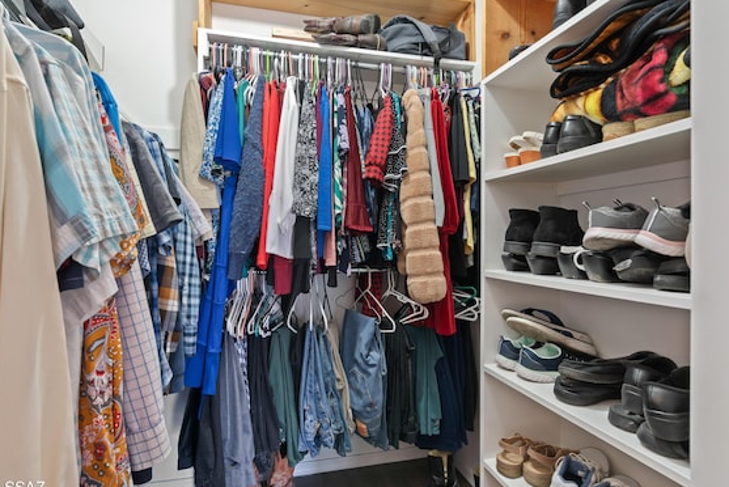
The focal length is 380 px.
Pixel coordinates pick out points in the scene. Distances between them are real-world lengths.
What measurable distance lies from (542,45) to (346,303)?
1212 millimetres

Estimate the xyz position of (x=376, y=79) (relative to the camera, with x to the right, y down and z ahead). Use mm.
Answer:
(48, -720, 1631)

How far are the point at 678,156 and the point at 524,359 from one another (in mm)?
649

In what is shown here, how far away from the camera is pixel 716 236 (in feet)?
2.04

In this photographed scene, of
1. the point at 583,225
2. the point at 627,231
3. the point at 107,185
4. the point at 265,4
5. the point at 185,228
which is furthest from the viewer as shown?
the point at 265,4

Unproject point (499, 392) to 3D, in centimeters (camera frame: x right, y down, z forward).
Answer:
(44, 49, 127)

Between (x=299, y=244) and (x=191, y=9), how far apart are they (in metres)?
1.19

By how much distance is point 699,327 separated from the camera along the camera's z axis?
644 mm

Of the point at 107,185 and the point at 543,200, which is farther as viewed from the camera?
the point at 543,200

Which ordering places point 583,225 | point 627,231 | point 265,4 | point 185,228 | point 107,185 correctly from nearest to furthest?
point 107,185, point 627,231, point 185,228, point 583,225, point 265,4

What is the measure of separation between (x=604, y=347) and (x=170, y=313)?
125 centimetres

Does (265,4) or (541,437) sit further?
(265,4)

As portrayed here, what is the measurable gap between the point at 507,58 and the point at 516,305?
0.91m

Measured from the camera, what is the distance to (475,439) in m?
1.67

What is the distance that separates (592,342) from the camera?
47.3 inches

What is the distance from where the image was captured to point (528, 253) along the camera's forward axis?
112 cm

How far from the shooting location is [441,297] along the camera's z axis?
1.22m

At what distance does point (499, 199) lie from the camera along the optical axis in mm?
1283

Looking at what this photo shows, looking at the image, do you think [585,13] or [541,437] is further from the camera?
[541,437]

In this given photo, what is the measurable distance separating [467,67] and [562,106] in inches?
26.3

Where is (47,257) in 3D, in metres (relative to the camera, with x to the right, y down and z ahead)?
(-0.40, 0.02, 0.46)

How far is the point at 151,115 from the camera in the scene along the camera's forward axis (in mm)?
1523

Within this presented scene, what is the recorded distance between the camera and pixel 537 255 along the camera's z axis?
3.52 ft
